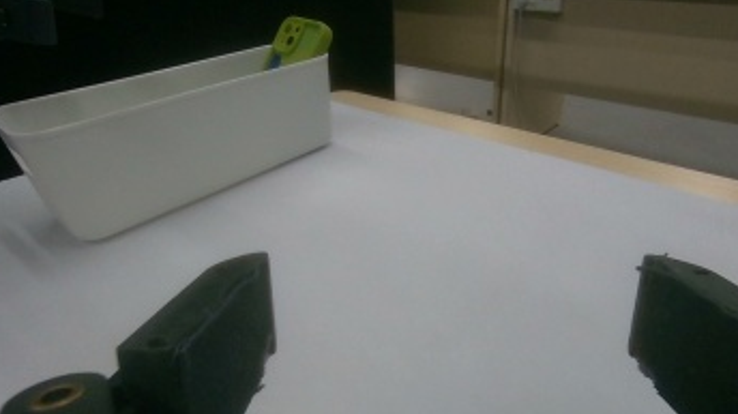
1. Someone wants to drag the white bin seen at <129, 144> to the green phone case seen at <303, 37>. Do they drag it right or left in the picture?
1. left
2. right
2
2. Up or down: where is the white bin seen at <129, 144> in the image relative to the green phone case seen at <303, 37>?
1. up
2. down
2
